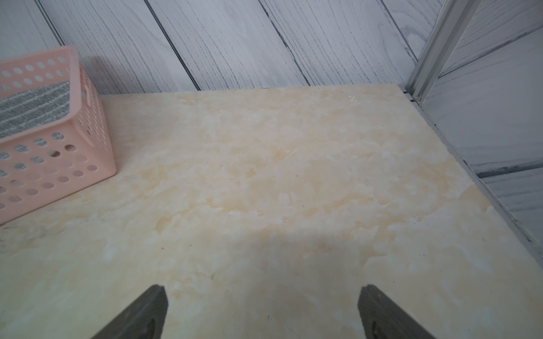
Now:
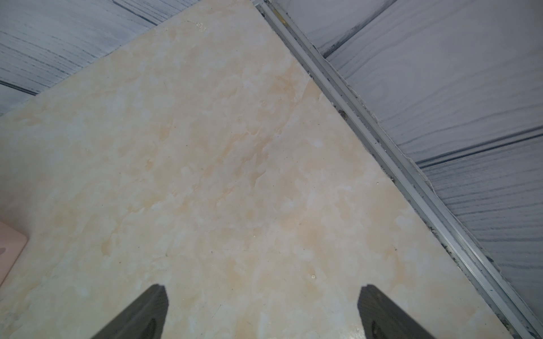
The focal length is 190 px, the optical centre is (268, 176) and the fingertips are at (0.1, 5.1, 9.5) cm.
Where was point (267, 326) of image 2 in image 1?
out of view
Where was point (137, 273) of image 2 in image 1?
[169, 275]
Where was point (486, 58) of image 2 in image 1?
out of view
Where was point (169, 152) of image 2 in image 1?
[276, 173]
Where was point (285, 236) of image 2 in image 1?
out of view
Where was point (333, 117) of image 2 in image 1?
[511, 244]
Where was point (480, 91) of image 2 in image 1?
out of view
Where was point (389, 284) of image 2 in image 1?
out of view
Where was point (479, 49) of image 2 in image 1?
out of view
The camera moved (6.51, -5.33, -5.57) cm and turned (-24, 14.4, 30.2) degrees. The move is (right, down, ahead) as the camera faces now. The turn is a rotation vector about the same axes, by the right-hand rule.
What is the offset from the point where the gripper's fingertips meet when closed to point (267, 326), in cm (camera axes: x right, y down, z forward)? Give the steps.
Same point in image 1: out of view, so can't triangulate
Depth ~ 21.2 cm
Right of the camera ~ -0.1 cm
Down from the camera ~ 15.7 cm
From the fingertips = (right, down, depth) - fingertips = (-0.1, 15.7, 21.2) - (0.1, 5.1, 9.5) = (-0.2, 10.6, 11.7) cm
Would closing now pinch that exact spot? no
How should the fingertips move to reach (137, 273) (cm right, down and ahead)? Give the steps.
Same point in image 1: (169, 275)
Lens distortion: small, but non-square pixels can throw off triangulation
Depth ~ 23.4 cm
Right of the camera ~ -16.2 cm
Down from the camera ~ 11.2 cm
From the fingertips = (right, down, depth) - fingertips = (-16.2, 11.2, 23.4) - (0.1, 5.1, 9.5) = (-16.3, 6.1, 13.9) cm
Would closing now pinch that exact spot? no
